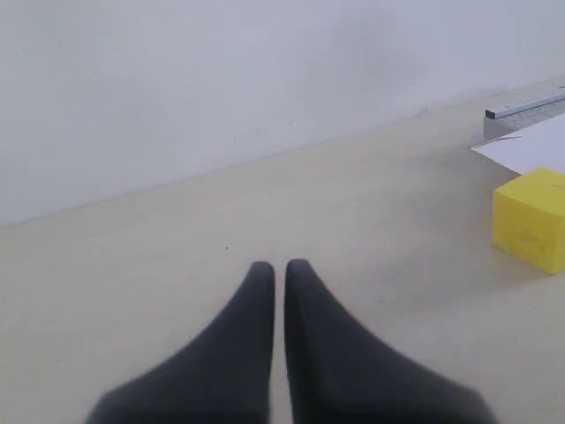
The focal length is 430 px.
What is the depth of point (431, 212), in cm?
47.8
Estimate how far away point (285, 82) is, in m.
0.653
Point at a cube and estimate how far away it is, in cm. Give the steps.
Location: (531, 220)
Edge pixels: (527, 172), (527, 262)
Apparent size = 262 - 172 = 90 px
True size ≈ 8.1 cm
Distance from the camera = focal length * true size / apparent size = 430 * 8.1 / 90 = 38.7 cm
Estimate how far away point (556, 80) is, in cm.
75.4
